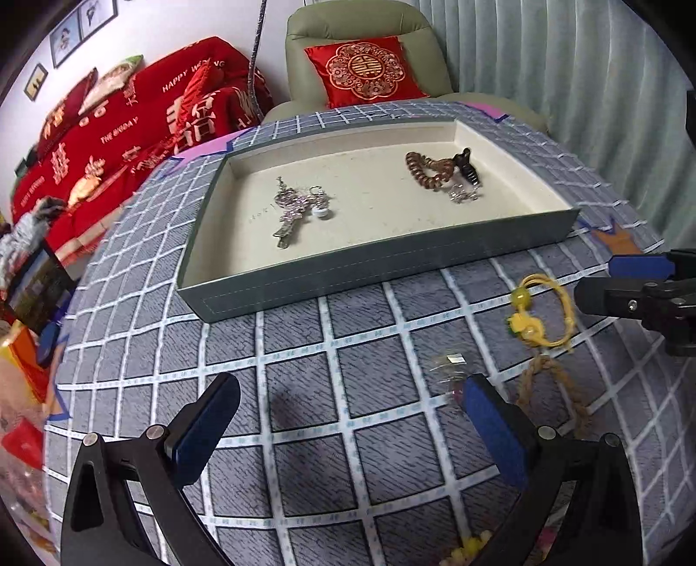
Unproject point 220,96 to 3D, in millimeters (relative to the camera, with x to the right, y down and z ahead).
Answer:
(-430, -664, 621)

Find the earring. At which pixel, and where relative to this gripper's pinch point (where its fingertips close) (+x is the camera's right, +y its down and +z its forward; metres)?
(446, 366), offset (0.049, 0.000, -0.003)

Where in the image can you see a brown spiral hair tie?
(429, 170)

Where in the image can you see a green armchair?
[370, 25]

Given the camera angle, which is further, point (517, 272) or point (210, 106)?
point (210, 106)

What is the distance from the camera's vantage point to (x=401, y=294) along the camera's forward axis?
15.6 cm

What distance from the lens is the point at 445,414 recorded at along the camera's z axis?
0.113m

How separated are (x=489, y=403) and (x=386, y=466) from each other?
53mm

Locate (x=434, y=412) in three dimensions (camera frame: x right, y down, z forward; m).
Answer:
(0.039, 0.054, 0.114)

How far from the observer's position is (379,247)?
0.137m

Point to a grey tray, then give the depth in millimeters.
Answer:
(392,261), 148 millimeters

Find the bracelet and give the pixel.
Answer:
(541, 314)

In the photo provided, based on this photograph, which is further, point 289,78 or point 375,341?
point 289,78

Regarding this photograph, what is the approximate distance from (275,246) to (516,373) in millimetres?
178

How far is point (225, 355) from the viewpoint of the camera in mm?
142

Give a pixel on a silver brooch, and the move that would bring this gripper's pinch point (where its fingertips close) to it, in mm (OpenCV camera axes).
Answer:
(296, 209), offset (-44, -106, 75)

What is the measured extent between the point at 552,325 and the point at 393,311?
102 mm

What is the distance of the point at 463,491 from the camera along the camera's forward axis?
8.9 cm

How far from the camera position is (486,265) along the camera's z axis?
16.4 cm

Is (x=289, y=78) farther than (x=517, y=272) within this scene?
Yes

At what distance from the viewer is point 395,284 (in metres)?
0.161

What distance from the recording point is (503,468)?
0.064m

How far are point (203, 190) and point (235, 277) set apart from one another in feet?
0.754
